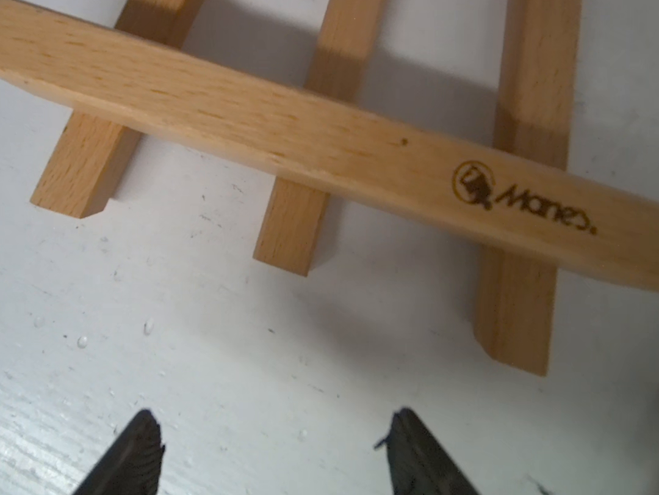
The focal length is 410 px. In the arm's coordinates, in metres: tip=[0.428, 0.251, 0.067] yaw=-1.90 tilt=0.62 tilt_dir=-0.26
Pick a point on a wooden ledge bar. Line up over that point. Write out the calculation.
Wooden ledge bar: at (471, 189)
Spot straight below the gripper: (283, 374)
Offset right in the picture ~ 0.048 m
Offset up in the picture ~ 0.053 m
Picture right, in the arm's axes = (cos(yaw), sin(yaw)) = (cos(-1.90), sin(-1.90)) = (-0.323, -0.946)
Picture up, in the arm's axes = (-sin(yaw), cos(yaw)) = (0.946, -0.323)
Move = offset right * picture right + offset up * picture up = 0.048 * (-0.323, -0.946) + 0.053 * (0.946, -0.323) = (0.035, -0.063) m
New position = tip + move = (0.428, 0.251) + (0.035, -0.063) = (0.463, 0.188) m
Length of the move = sqrt(0.035**2 + (-0.063)**2) = 0.072 m
Lined up already (within 0.02 m)? 0.072 >= 0.02, so no
